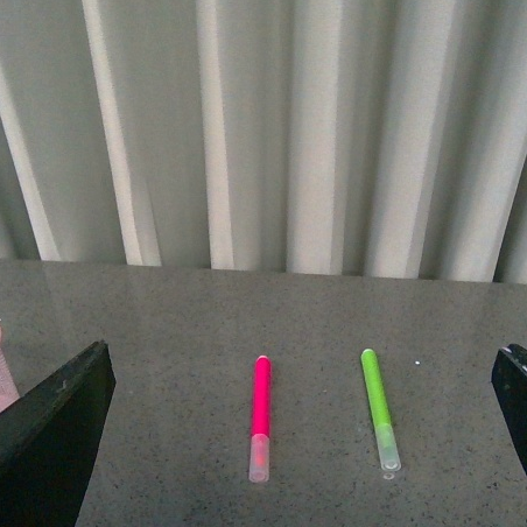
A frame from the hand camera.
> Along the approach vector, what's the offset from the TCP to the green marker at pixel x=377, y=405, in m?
The green marker at pixel x=377, y=405: 0.222 m.
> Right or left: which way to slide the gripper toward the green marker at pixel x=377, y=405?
From what I can see, right.
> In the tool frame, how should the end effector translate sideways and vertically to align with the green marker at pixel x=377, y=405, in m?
Go 0.101 m to the right and 0.264 m down.
